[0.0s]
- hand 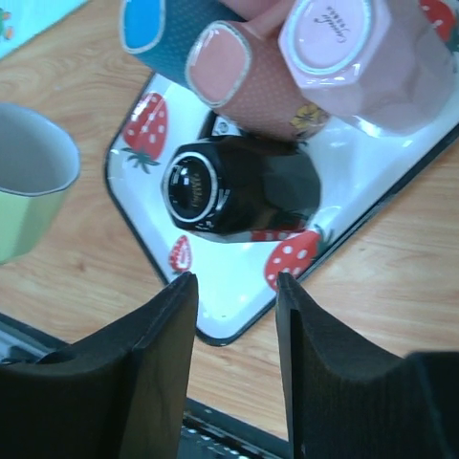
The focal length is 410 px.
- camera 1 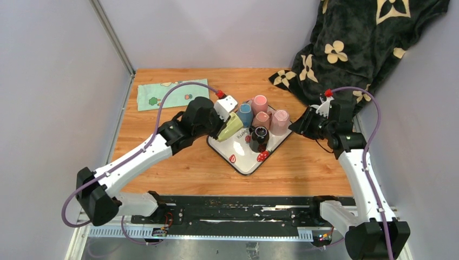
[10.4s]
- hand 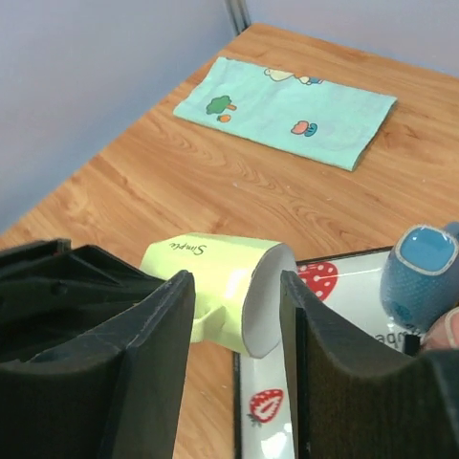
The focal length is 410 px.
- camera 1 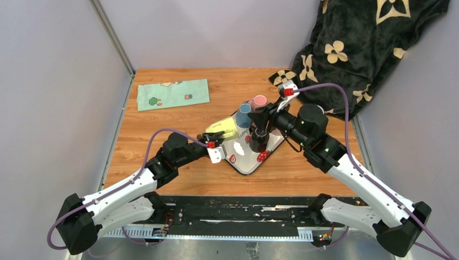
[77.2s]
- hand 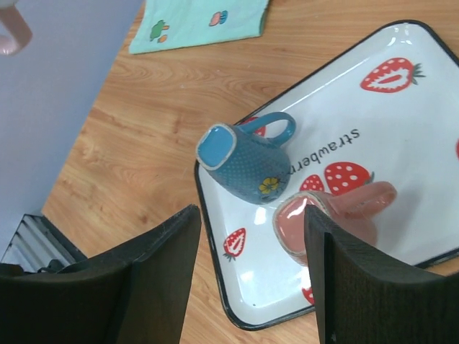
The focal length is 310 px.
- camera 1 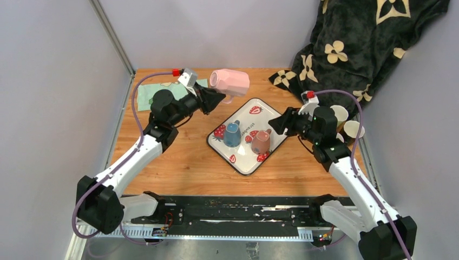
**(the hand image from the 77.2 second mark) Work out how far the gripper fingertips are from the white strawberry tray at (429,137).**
~25.5 cm

